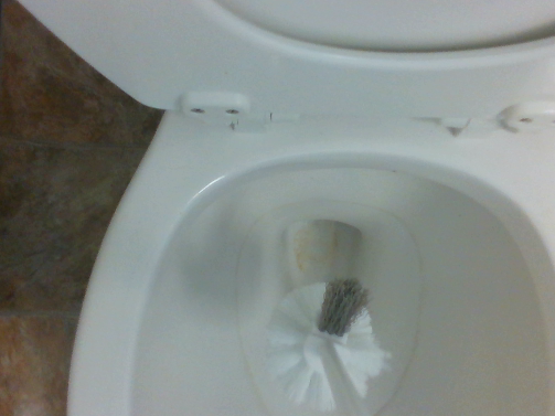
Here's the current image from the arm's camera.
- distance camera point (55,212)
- Around 77.9 cm
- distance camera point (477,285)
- Around 52.3 cm
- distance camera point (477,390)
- Around 51.1 cm
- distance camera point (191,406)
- Around 49.2 cm
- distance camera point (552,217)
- Around 43.0 cm
